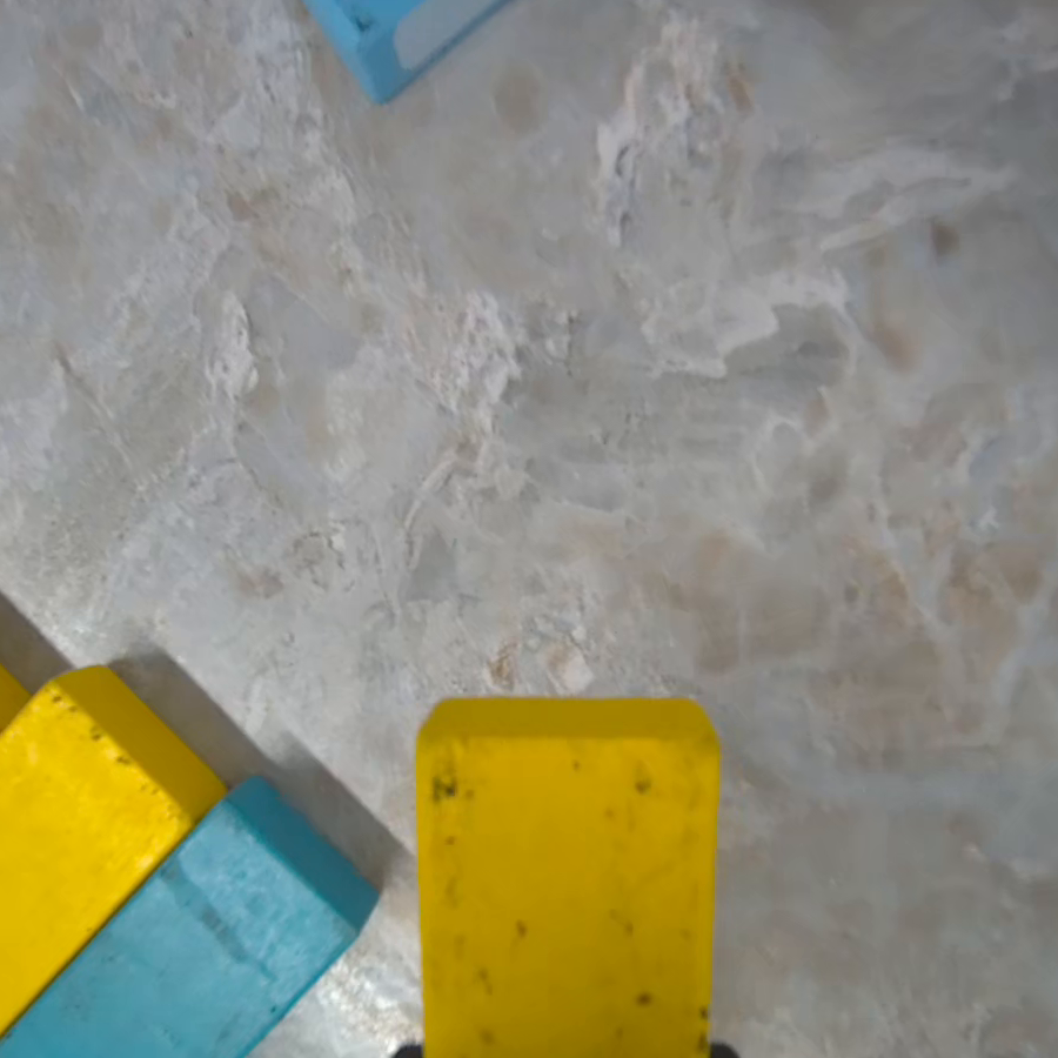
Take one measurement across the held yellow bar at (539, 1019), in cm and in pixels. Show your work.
Physical span ≈ 2.8 cm
Opposite edges: (424, 1019), (709, 1019)
Apparent span = 709 - 424 = 285 px
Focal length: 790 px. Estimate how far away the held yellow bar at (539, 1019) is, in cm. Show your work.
Distance = focal length × physical span / apparent span = 790 × 2.8 / 285 = 7.8 cm
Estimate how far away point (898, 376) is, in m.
0.13
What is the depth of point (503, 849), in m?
0.07
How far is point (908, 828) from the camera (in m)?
0.14
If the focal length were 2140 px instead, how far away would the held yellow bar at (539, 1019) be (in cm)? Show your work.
Distance = focal length × physical span / apparent span = 2140 × 2.8 / 285 = 21.0 cm
